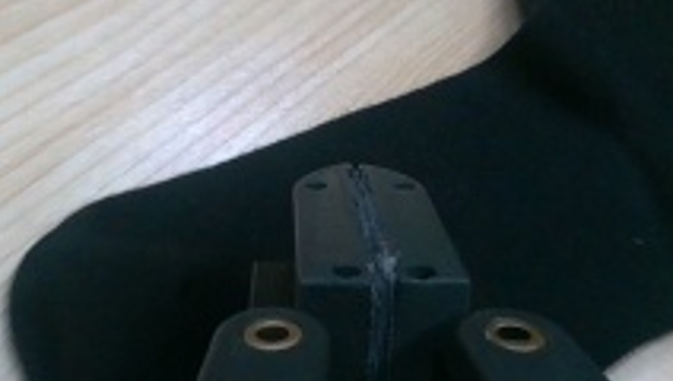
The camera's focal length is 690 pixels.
Order the sock at x=598, y=188 and the spot at pixel x=668, y=74 by distance to the camera: which is closest? Answer in JSON. Answer: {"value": "sock at x=598, y=188"}
Tell me the distance from the viewpoint to the spot at pixel x=271, y=204. Give it in cm. Answer in JSON. Answer: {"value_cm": 13.7}
The spot at pixel x=668, y=309 vs the spot at pixel x=646, y=100: is the first one farther from the camera? Answer in JSON. Answer: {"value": false}
Between the spot at pixel x=271, y=204 and the sock at x=598, y=188, how far is it, in cm? Answer in JSON. Answer: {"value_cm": 8.1}
What's the camera depth reading for the spot at pixel x=319, y=115, in cm? Answer in JSON. Answer: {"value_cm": 16.6}
For this photo, is the spot at pixel x=325, y=350 or the spot at pixel x=192, y=306 closer to the camera? Answer in JSON. Answer: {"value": "spot at pixel x=325, y=350"}
